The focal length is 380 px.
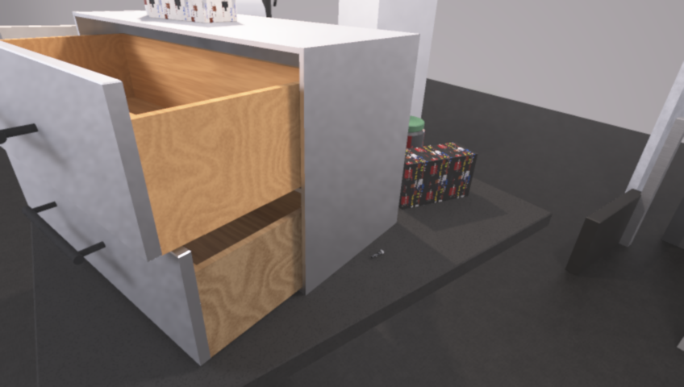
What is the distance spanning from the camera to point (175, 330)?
1.273 feet

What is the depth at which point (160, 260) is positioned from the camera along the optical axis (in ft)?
1.125

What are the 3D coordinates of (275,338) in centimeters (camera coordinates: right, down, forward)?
(-7.4, 16.2, 42.2)

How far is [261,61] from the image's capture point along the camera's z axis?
1.529ft

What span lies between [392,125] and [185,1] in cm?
33.3

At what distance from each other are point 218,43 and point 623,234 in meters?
2.314

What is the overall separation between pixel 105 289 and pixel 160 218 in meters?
0.266

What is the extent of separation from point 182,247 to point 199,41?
604 millimetres

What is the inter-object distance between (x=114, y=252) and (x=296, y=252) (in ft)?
0.660

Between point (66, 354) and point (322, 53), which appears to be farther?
point (66, 354)

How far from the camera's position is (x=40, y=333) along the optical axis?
416 millimetres

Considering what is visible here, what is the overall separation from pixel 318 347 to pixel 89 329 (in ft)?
0.843

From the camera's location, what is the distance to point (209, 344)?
0.383 m

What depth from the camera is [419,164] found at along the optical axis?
2.133 feet

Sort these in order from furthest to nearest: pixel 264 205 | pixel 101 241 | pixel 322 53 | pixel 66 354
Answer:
pixel 264 205, pixel 101 241, pixel 66 354, pixel 322 53

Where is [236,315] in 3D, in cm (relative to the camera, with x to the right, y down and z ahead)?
(-11.2, 13.0, 40.2)

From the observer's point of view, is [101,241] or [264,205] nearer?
[101,241]

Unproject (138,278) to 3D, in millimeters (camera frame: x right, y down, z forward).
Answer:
(-217, 91, 403)

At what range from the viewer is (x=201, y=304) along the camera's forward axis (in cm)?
35.6

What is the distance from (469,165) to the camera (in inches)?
27.59

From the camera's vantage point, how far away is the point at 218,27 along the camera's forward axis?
0.475 meters

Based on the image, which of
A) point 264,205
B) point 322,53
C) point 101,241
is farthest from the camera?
point 264,205
